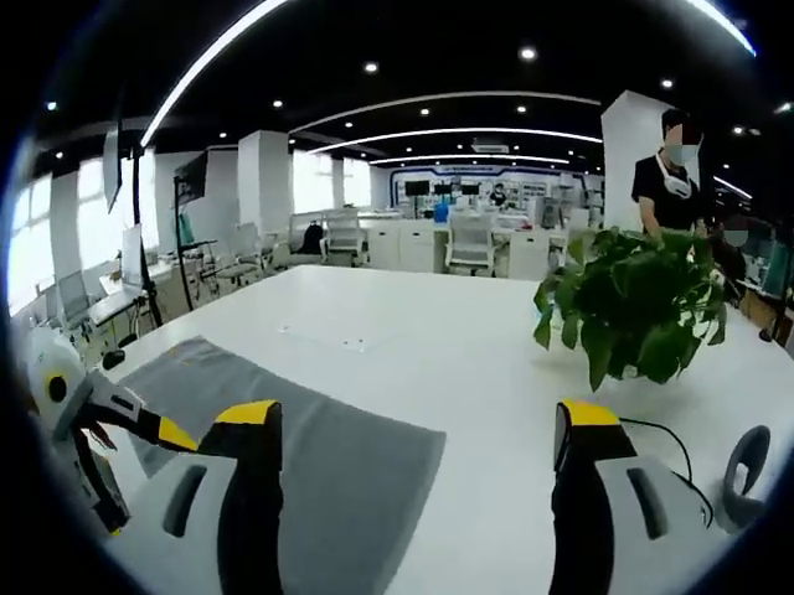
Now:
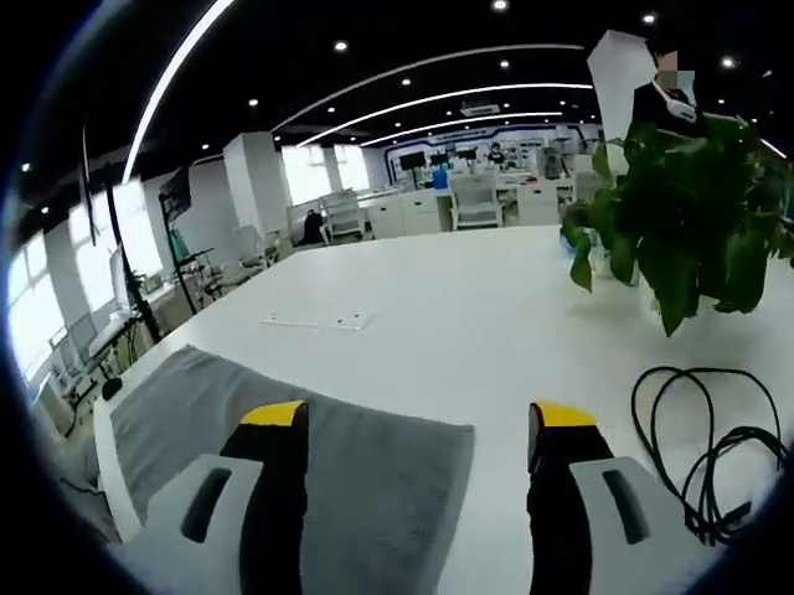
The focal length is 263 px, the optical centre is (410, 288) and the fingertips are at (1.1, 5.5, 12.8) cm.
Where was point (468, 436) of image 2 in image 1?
[440, 440]
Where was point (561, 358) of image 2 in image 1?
[515, 398]
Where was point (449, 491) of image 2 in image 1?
[420, 482]
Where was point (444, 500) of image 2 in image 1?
[415, 488]
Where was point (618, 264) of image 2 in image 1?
[567, 334]
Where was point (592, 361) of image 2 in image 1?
[538, 402]
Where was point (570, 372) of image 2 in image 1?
[520, 408]
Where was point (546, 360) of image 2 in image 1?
[504, 397]
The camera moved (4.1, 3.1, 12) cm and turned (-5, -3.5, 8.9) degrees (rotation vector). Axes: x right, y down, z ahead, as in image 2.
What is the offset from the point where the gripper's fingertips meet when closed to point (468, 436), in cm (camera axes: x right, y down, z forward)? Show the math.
Match in image 1: (440, 440)
Lens distortion: too large to triangulate
Estimated depth ≈ 21.6 cm
Right of the camera ≈ 5.6 cm
Down from the camera ≈ 14.1 cm
Offset = (right, down, depth) - fingertips = (5.6, 14.1, 21.6) - (1.1, 5.5, 12.8) = (4.5, 8.6, 8.8) cm
Between the fingers? no
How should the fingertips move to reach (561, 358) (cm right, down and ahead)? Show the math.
Match in image 1: (515, 398)
Lens distortion: too large to triangulate
Estimated depth ≈ 27.5 cm
Right of the camera ≈ 18.5 cm
Down from the camera ≈ 8.7 cm
Offset = (right, down, depth) - fingertips = (18.5, 8.7, 27.5) - (1.1, 5.5, 12.8) = (17.4, 3.2, 14.7) cm
Between the fingers? no
